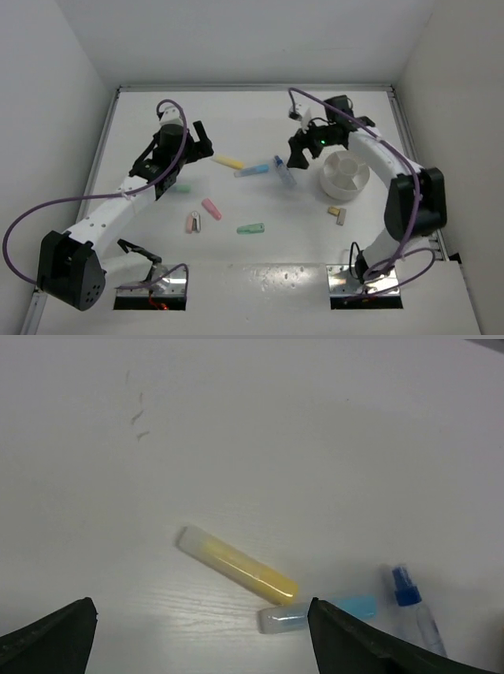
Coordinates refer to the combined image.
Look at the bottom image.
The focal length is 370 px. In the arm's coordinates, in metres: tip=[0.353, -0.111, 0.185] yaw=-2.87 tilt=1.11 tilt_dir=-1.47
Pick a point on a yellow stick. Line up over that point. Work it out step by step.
Yellow stick: pixel (237, 563)
Going straight down, the gripper lands at: (142, 627)
Offset right in the picture ≈ 0.081 m
Offset up in the picture ≈ 0.055 m
Picture right, in the arm's axes = (cos(yaw), sin(yaw)) = (cos(-2.87), sin(-2.87)) = (-0.963, -0.268)
Picture up, in the arm's axes = (-sin(yaw), cos(yaw)) = (0.268, -0.963)
Move = offset right × picture right + offset up × picture up = 0.081 × (-0.963, -0.268) + 0.055 × (0.268, -0.963) = (-0.063, -0.075) m
New position = tip + move = (0.353, -0.111) + (-0.063, -0.075) = (0.290, -0.186) m
Distance to move = √((-0.063)² + (-0.075)²) = 0.098 m
Already lined up (within 0.02 m)? 0.098 ≥ 0.02, so no
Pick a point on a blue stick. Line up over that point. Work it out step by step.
Blue stick: pixel (289, 618)
Going straight down, the gripper lands at: (142, 627)
Offset right in the picture ≈ 0.133 m
Offset up in the picture ≈ 0.008 m
Picture right, in the arm's axes = (cos(yaw), sin(yaw)) = (cos(-2.87), sin(-2.87)) = (-0.963, -0.268)
Picture up, in the arm's axes = (-sin(yaw), cos(yaw)) = (0.268, -0.963)
Move = offset right × picture right + offset up × picture up = 0.133 × (-0.963, -0.268) + 0.008 × (0.268, -0.963) = (-0.126, -0.043) m
New position = tip + move = (0.353, -0.111) + (-0.126, -0.043) = (0.227, -0.154) m
Distance to move = √((-0.126)² + (-0.043)²) = 0.133 m
Already lined up (within 0.02 m)? 0.133 ≥ 0.02, so no
